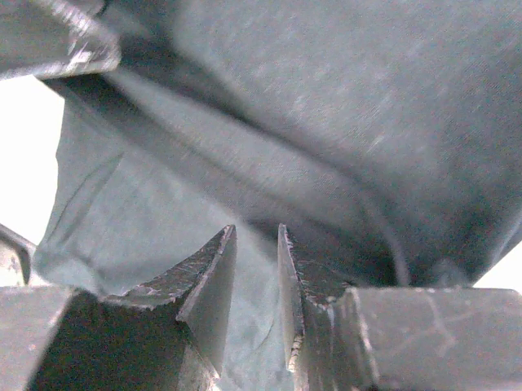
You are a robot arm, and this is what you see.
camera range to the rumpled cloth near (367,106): 13.5 cm
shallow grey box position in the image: not in this picture
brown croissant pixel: brown croissant not visible
